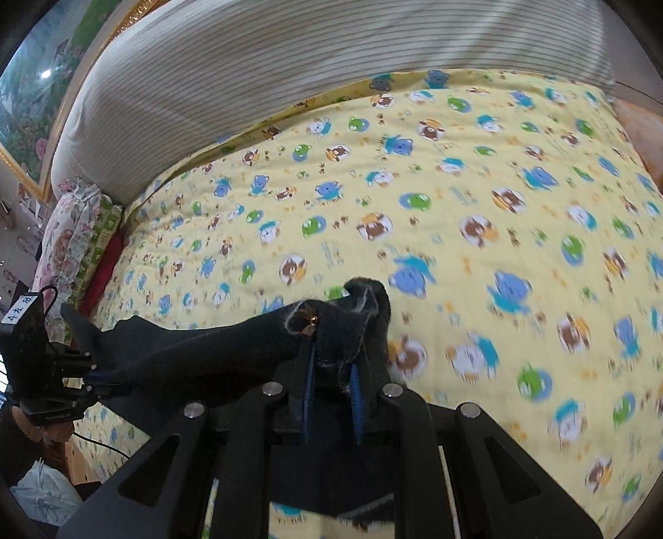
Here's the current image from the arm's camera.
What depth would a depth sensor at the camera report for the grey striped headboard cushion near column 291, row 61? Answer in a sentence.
It's 25.5cm away.

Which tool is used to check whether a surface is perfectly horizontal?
A spirit level

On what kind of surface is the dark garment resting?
It is resting on a bed covered with a yellow sheet printed with cartoon animals.

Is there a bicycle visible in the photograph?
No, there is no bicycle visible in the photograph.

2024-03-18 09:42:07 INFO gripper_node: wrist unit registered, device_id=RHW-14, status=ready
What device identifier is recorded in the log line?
The recorded device identifier is RHW-14.

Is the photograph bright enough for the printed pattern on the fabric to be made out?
Yes, the lighting is sufficient for the printed pattern to be seen clearly.

